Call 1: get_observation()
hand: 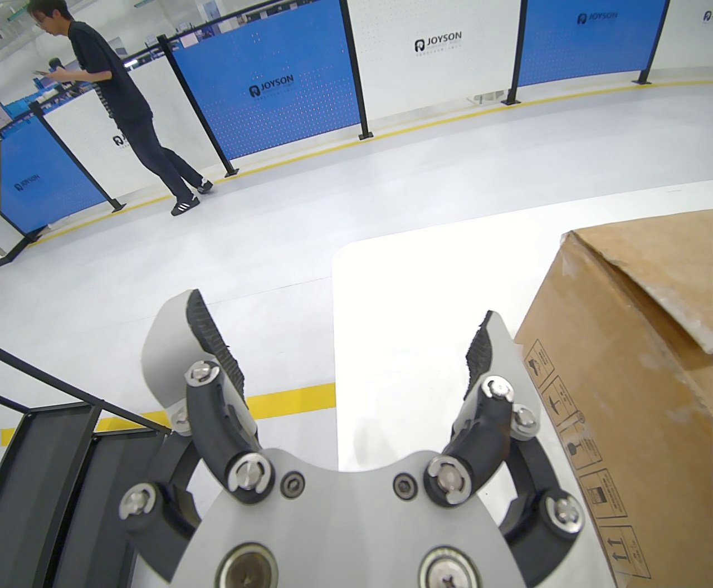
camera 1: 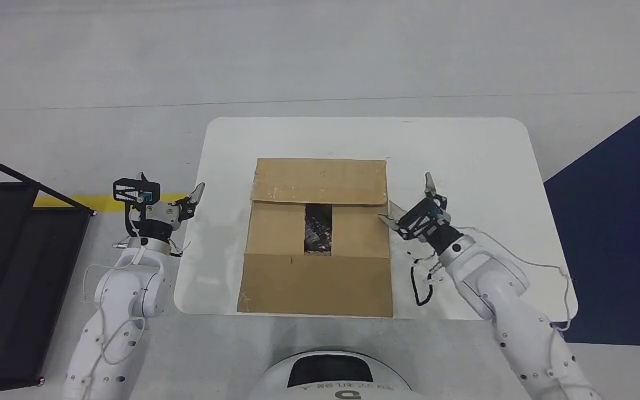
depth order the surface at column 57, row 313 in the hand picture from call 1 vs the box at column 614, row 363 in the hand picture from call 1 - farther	the surface at column 57, row 313 in the hand picture from call 1
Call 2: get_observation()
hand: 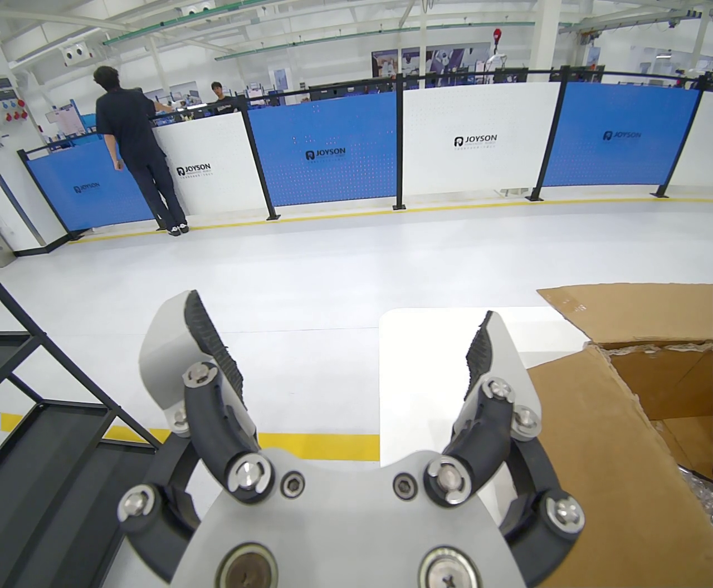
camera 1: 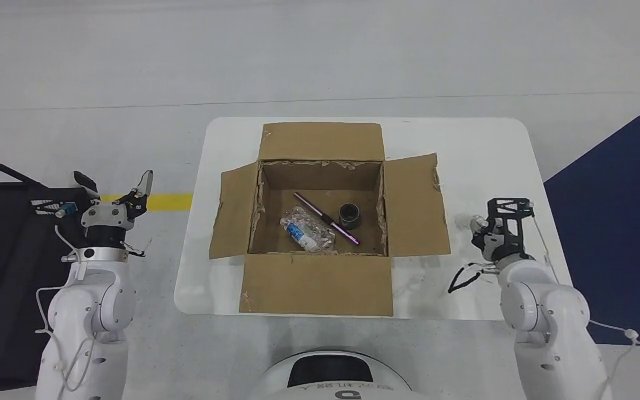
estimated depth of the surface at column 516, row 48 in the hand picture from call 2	3.95m
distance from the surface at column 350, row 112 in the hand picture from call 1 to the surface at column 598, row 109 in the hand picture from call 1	2.09m
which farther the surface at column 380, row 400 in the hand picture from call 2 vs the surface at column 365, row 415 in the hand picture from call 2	the surface at column 365, row 415 in the hand picture from call 2
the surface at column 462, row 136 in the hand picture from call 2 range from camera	2.37m
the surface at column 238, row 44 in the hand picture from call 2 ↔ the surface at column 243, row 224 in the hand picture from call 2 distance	4.00m
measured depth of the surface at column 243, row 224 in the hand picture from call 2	2.81m
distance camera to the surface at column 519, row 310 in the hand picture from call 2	0.54m
